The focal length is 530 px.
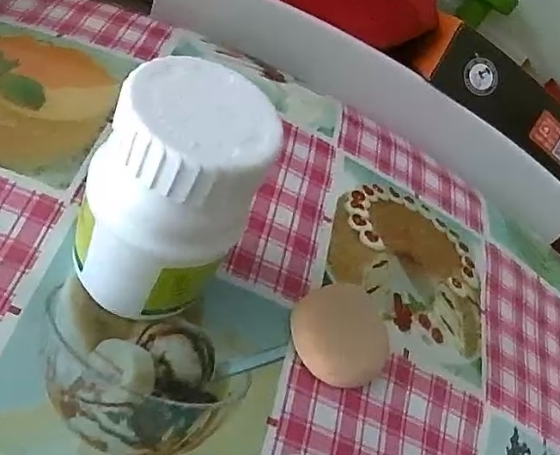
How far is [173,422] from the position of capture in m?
0.19

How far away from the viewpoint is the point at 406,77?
38.6cm

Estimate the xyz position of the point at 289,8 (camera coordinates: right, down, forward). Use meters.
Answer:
(0.017, -0.163, 0.371)

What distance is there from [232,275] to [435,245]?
0.14 m

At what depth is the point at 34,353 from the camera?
0.18 m

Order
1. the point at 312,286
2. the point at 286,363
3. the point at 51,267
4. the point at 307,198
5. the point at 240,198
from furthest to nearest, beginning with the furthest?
1. the point at 307,198
2. the point at 312,286
3. the point at 286,363
4. the point at 51,267
5. the point at 240,198

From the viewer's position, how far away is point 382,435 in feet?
0.75

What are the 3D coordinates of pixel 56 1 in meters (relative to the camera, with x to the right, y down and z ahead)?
(-0.134, -0.161, 0.313)

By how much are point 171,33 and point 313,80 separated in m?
0.12

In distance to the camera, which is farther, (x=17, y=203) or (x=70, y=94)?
(x=70, y=94)

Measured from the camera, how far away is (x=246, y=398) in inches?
8.21

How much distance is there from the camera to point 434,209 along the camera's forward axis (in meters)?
0.34

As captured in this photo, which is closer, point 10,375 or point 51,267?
point 10,375

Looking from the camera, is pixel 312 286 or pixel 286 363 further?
pixel 312 286

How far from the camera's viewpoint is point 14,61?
265 millimetres

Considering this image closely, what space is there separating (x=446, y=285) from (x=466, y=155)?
0.496 feet

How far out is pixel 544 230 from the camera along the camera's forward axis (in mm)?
441

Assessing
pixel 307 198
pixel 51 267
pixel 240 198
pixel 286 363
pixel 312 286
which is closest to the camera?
pixel 240 198

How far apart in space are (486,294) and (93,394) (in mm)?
249

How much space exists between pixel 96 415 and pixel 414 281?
7.51 inches

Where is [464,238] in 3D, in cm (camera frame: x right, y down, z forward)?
(12.3, 0.1, 33.8)

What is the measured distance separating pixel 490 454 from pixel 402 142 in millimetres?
209

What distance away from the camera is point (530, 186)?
419 millimetres
